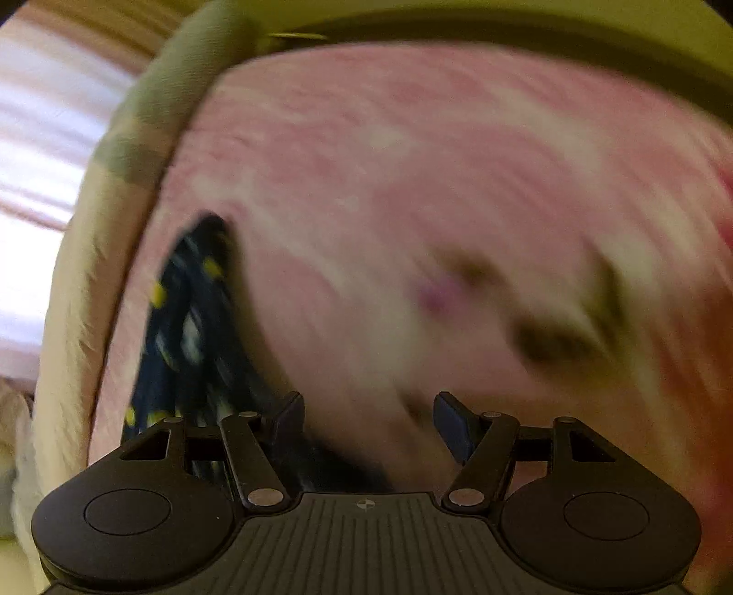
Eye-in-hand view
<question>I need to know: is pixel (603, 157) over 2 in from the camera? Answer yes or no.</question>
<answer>yes</answer>
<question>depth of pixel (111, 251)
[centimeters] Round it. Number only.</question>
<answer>48</answer>
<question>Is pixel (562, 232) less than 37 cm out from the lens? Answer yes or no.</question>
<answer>yes</answer>
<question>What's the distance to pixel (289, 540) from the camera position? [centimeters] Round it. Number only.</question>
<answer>5</answer>
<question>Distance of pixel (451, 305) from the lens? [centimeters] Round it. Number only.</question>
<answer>18</answer>
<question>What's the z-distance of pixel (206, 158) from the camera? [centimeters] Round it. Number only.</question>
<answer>41</answer>
